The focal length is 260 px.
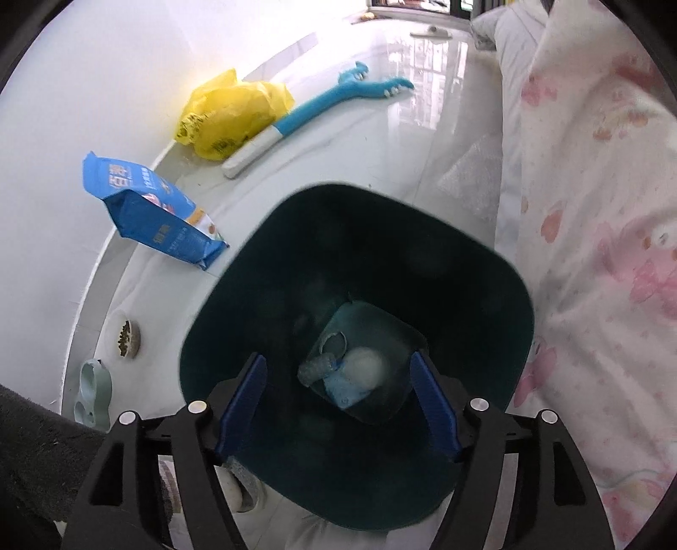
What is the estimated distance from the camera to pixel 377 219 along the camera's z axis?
0.686 ft

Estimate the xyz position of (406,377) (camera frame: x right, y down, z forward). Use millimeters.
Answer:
(112, 150, 395)

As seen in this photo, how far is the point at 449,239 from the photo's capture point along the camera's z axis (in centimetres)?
17.9

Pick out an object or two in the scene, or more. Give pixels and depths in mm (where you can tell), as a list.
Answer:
- dark teal trash bin (500, 271): 162 mm
- blue bag (148, 208): 330 mm
- crushed clear bottle (315, 368)
- blue long-handled toy (320, 109): 632 mm
- white balled sock (364, 366): 404 mm
- green slipper (90, 394)

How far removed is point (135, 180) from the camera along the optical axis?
1.107 feet

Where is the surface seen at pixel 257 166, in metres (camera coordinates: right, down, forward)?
(-0.210, -0.312, 0.608)

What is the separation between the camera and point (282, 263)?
0.237 m

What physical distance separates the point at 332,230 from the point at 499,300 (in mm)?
160

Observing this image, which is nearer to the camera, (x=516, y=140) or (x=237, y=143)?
(x=516, y=140)

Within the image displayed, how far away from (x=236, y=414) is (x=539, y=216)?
22.2cm

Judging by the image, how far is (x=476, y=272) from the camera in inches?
7.24

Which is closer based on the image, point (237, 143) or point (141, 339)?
point (141, 339)

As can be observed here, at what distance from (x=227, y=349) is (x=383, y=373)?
0.267m

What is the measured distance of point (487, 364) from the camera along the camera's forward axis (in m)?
0.182

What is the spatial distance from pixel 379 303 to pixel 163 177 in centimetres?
71.8

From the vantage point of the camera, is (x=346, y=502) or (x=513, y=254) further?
(x=513, y=254)

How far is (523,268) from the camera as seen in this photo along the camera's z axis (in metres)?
0.164

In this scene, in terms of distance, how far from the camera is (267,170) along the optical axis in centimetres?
59.6
